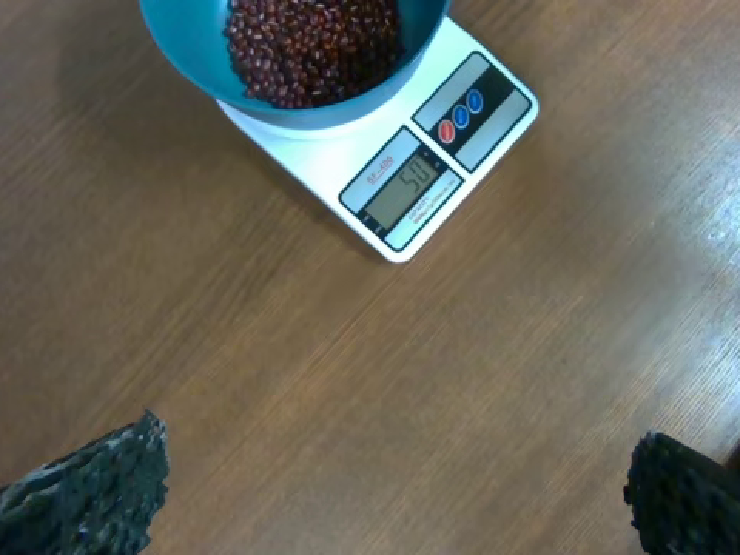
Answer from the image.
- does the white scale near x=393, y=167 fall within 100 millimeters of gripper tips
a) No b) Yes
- a
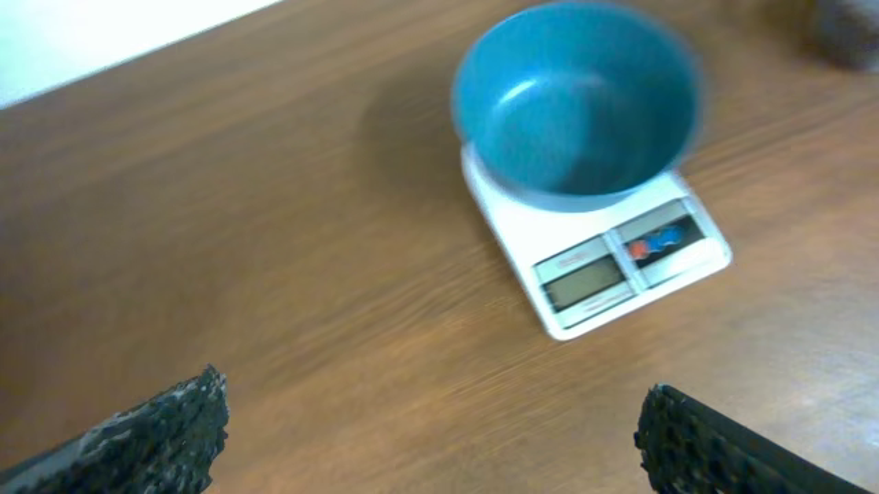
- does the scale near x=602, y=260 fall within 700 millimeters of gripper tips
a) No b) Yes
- b
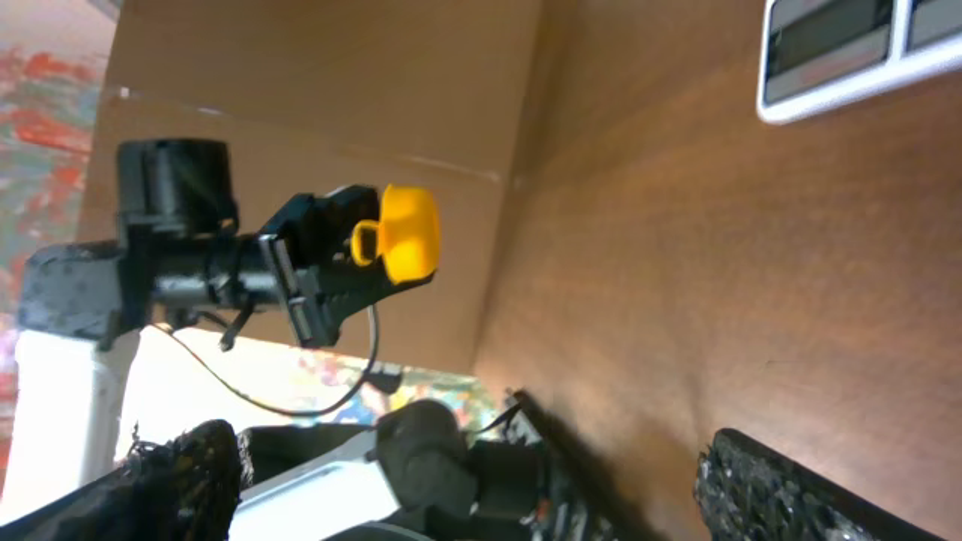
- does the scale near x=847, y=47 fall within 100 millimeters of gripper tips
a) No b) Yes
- a
